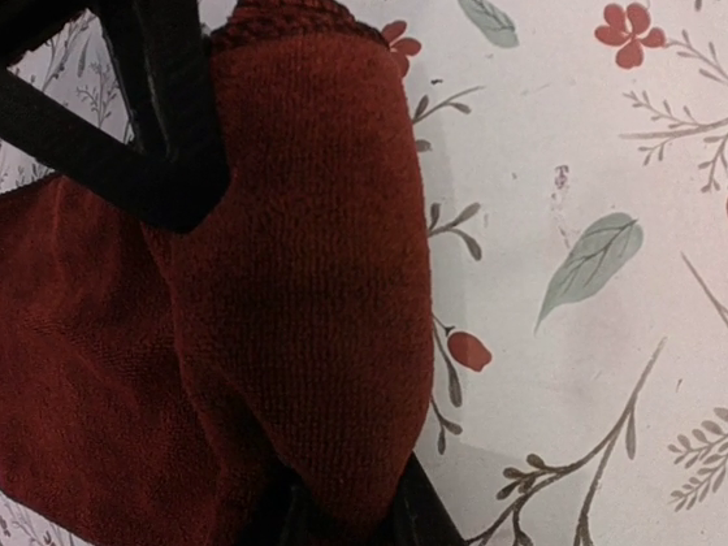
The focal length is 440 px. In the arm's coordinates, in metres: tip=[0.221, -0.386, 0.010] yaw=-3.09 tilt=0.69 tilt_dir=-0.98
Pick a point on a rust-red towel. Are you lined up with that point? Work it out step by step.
Rust-red towel: at (159, 364)
Spot straight below the gripper: (351, 464)
Error right in the image ≈ -0.057 m
Error up in the image ≈ 0.020 m
Image right, in the arm's axes = (cos(yaw), sin(yaw)) = (cos(-3.09), sin(-3.09)) = (-0.999, -0.052)
Image up, in the arm's axes = (-sin(yaw), cos(yaw)) = (0.052, -0.999)
Move = error right * image right + error up * image up = -0.057 * (-0.999, -0.052) + 0.020 * (0.052, -0.999) = (0.058, -0.017) m
Target = tip + move = (0.221, -0.386) + (0.058, -0.017) = (0.279, -0.403) m
Length of the move = sqrt(0.058^2 + (-0.017)^2) = 0.060 m
Lined up (within 0.02 m)? 0.060 >= 0.02, so no
